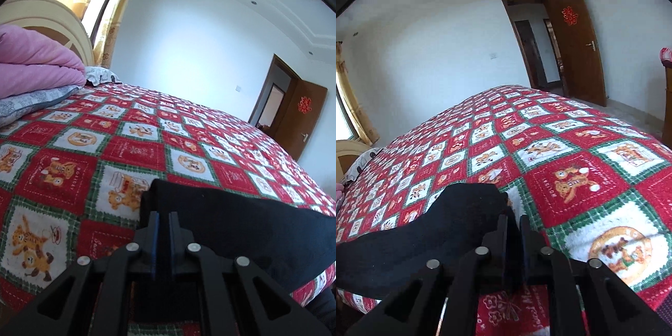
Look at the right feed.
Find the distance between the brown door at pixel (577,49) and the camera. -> 175.0cm.
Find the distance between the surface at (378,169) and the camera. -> 75.4cm.
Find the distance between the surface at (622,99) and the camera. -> 156.6cm.
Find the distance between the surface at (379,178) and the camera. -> 62.4cm.
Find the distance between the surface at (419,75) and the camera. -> 181.8cm.
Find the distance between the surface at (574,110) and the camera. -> 45.6cm.
